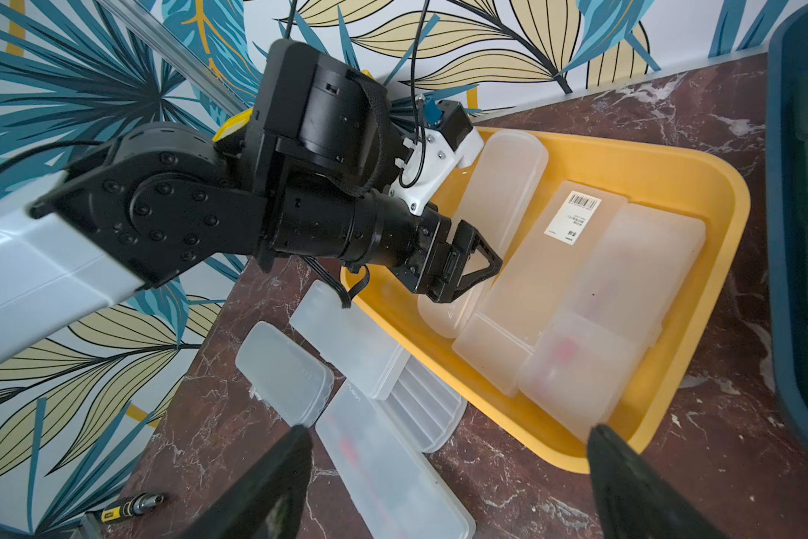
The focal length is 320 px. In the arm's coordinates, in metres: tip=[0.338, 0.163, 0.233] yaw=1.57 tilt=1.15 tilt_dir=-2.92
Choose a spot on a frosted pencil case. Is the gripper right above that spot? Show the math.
Frosted pencil case: pixel (496, 188)
Where the gripper would land: (573, 485)
Error right in the image ≈ -0.011 m
Error up in the image ≈ 0.239 m
Image right, in the arm's axes = (cos(yaw), sin(yaw)) = (cos(1.57), sin(1.57)) = (0.001, 1.000)
Image up, in the arm's axes = (-sin(yaw), cos(yaw)) = (-1.000, 0.001)
Move = error right × image right + error up × image up = -0.011 × (0.001, 1.000) + 0.239 × (-1.000, 0.001) = (-0.239, -0.011) m
Goal = tip + move = (0.338, 0.163) + (-0.239, -0.011) = (0.099, 0.152) m
Length of the move = √((-0.239)² + (-0.011)²) = 0.239 m
Lined up (within 0.02 m)? 0.239 ≥ 0.02, so no
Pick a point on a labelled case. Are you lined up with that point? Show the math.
Labelled case: pixel (556, 273)
Where the gripper would land: (573, 485)
Error right in the image ≈ 0.026 m, ignoring height (the point only appears left of the landing spot because of the viewpoint)
Error up in the image ≈ 0.157 m
Image right, in the arm's axes = (cos(yaw), sin(yaw)) = (cos(1.57), sin(1.57)) = (0.001, 1.000)
Image up, in the arm's axes = (-sin(yaw), cos(yaw)) = (-1.000, 0.001)
Move = error right × image right + error up × image up = 0.026 × (0.001, 1.000) + 0.157 × (-1.000, 0.001) = (-0.157, 0.026) m
Goal = tip + move = (0.338, 0.163) + (-0.157, 0.026) = (0.181, 0.189) m
Length of the move = √((-0.157)² + 0.026²) = 0.159 m
Lined up (within 0.02 m)? 0.159 ≥ 0.02, so no
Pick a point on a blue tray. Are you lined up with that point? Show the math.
Blue tray: pixel (773, 224)
Where the gripper would land: (573, 485)
Error right in the image ≈ 0.166 m
Error up in the image ≈ 0.124 m
Image right, in the arm's axes = (cos(yaw), sin(yaw)) = (cos(1.57), sin(1.57)) = (0.001, 1.000)
Image up, in the arm's axes = (-sin(yaw), cos(yaw)) = (-1.000, 0.001)
Move = error right × image right + error up × image up = 0.166 × (0.001, 1.000) + 0.124 × (-1.000, 0.001) = (-0.124, 0.166) m
Goal = tip + move = (0.338, 0.163) + (-0.124, 0.166) = (0.214, 0.329) m
Length of the move = √((-0.124)² + 0.166²) = 0.207 m
Lined up (within 0.02 m)? 0.207 ≥ 0.02, so no
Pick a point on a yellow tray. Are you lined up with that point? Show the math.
Yellow tray: pixel (724, 253)
Where the gripper would land: (573, 485)
Error right in the image ≈ 0.135 m
Error up in the image ≈ 0.113 m
Image right, in the arm's axes = (cos(yaw), sin(yaw)) = (cos(1.57), sin(1.57)) = (0.001, 1.000)
Image up, in the arm's axes = (-sin(yaw), cos(yaw)) = (-1.000, 0.001)
Move = error right × image right + error up × image up = 0.135 × (0.001, 1.000) + 0.113 × (-1.000, 0.001) = (-0.113, 0.135) m
Goal = tip + move = (0.338, 0.163) + (-0.113, 0.135) = (0.225, 0.298) m
Length of the move = √((-0.113)² + 0.135²) = 0.176 m
Lined up (within 0.02 m)? 0.176 ≥ 0.02, so no
